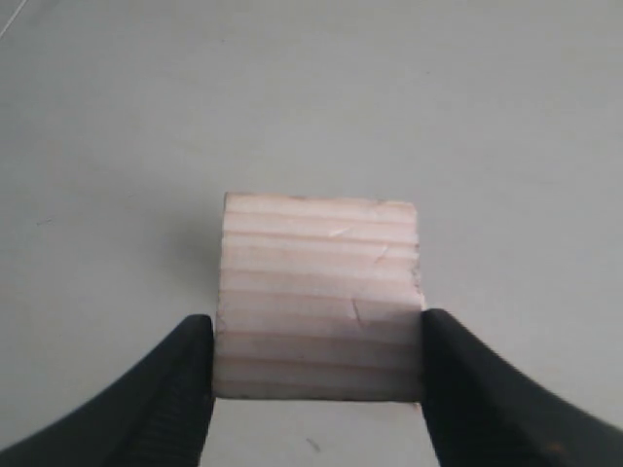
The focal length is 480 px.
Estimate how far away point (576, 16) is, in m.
0.448
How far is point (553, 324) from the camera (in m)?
0.366
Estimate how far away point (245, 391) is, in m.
0.103
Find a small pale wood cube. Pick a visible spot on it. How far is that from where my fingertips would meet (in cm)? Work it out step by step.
Where the fingertips would meet: at (316, 349), depth ≈ 12.0 cm
Small pale wood cube: at (321, 301), depth ≈ 10.8 cm
Forward = object depth − fingertip depth = 10.8 − 12.0 = -1.2 cm
Right of the fingertips ≈ 0.1 cm
Down from the fingertips ≈ -1.4 cm
Total distance = √(forward² + right² + down²) = √((-1.2)² + 0.1² + (-1.4)²) = 1.8 cm
